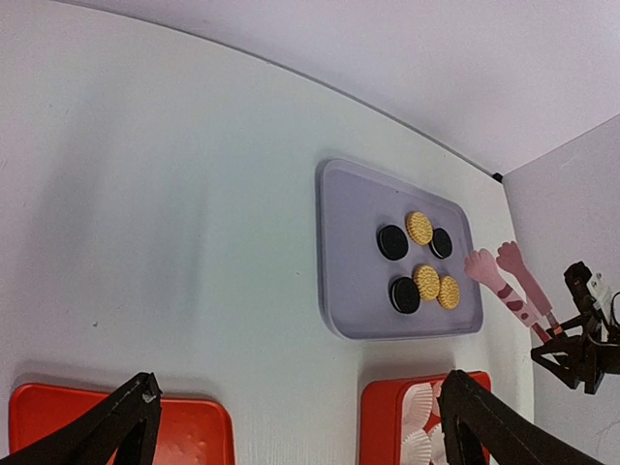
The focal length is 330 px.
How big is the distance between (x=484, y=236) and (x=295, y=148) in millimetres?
417

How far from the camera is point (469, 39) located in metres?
0.39

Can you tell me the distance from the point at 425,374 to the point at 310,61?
18.49 inches

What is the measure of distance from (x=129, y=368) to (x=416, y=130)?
0.60 meters

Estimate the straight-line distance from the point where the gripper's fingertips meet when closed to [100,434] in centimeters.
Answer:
5.9

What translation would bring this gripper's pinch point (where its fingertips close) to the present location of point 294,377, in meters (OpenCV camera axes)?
(-0.005, 0.091, 0.202)

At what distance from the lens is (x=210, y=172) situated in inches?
12.80

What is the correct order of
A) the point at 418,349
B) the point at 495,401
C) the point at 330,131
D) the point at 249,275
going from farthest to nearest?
the point at 330,131, the point at 418,349, the point at 249,275, the point at 495,401

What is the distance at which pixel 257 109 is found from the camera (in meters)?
0.39

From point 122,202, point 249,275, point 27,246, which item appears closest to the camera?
point 27,246

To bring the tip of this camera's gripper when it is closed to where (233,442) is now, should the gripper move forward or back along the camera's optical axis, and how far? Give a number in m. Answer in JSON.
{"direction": "forward", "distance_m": 0.142}

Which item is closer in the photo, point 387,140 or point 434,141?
point 387,140

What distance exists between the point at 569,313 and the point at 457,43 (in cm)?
58.1

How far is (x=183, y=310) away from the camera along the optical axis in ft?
0.87

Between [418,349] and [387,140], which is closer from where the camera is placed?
[418,349]

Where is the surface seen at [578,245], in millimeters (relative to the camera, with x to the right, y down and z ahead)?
(604, 40, 538)

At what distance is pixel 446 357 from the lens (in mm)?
407

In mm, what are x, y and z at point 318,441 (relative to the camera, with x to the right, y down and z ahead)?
(18, 212, 280)

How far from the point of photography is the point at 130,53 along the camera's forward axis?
321 millimetres

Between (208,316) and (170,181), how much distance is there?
13.2 cm

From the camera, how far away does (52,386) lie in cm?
18.5

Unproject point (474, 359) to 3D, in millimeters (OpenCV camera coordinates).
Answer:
(271, 207, 438)

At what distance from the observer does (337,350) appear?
0.33 meters

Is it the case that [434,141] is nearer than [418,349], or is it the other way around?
[418,349]

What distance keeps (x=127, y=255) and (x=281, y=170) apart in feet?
0.63

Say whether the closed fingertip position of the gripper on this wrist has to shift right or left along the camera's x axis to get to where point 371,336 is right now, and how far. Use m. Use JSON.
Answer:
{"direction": "right", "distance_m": 0.080}

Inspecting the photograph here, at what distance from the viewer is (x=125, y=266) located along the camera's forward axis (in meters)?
0.25
